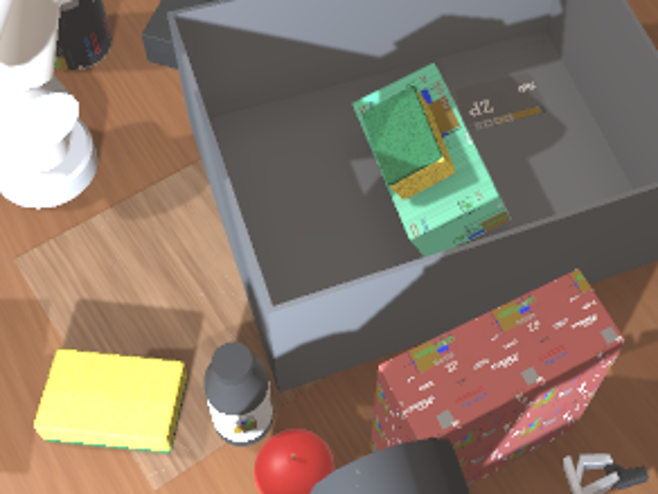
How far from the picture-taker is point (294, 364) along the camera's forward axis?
904mm

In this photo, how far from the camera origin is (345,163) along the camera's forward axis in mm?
1054

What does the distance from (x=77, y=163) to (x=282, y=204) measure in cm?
19.2

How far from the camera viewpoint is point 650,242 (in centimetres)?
95.3

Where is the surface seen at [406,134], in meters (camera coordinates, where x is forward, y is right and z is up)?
(0.936, 0.068, 0.100)

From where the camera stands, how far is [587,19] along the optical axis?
1.021 metres

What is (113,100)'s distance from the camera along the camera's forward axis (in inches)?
43.06

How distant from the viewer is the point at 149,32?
1.077 m

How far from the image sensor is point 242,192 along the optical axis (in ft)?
3.408

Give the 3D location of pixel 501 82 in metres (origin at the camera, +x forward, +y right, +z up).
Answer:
(1.098, 0.181, 0.174)

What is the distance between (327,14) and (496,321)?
37.9 centimetres

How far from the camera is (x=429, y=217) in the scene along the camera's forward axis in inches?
37.44
